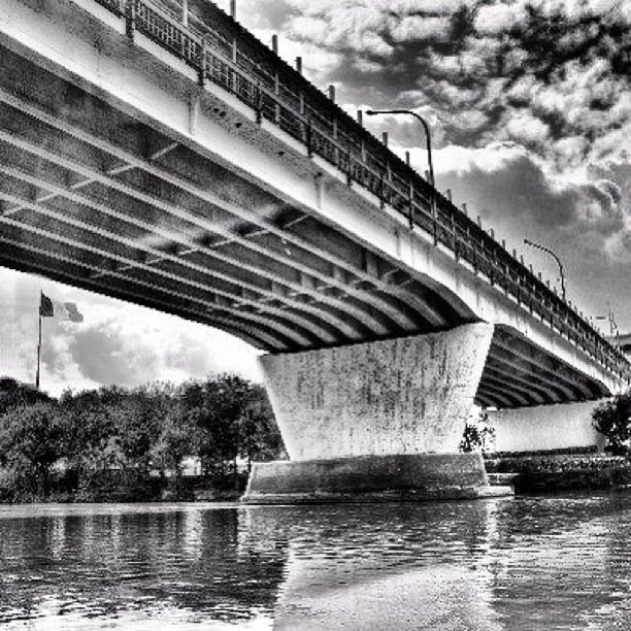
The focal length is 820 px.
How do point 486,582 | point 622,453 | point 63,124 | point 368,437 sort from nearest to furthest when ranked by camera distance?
point 486,582
point 63,124
point 368,437
point 622,453

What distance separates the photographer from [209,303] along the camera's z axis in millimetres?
32719

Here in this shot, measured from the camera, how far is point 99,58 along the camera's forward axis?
50.8 feet

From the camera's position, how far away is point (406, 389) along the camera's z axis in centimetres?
3672

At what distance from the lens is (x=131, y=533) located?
16906 millimetres

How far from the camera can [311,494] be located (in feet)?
115

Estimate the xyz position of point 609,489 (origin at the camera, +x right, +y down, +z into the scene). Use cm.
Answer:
(1670, 986, 4666)

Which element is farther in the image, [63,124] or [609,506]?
[609,506]

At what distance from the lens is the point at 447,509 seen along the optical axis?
24219mm

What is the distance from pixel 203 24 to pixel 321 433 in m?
24.4

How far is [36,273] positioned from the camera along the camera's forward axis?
27.4 metres

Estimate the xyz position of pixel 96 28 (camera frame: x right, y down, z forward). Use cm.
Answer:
(-404, -530, 1518)

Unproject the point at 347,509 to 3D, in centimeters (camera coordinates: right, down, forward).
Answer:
(106, 636, 2691)

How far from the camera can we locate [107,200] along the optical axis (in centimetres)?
2130

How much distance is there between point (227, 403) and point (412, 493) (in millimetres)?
46510

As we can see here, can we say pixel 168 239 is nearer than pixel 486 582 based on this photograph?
No

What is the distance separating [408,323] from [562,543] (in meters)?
25.9

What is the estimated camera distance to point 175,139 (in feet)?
57.9

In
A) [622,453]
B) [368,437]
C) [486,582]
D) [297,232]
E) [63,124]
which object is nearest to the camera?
[486,582]

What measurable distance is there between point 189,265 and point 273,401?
16.4 meters

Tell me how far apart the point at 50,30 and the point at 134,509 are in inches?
1141

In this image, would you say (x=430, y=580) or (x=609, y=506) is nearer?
(x=430, y=580)

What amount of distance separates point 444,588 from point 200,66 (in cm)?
1373
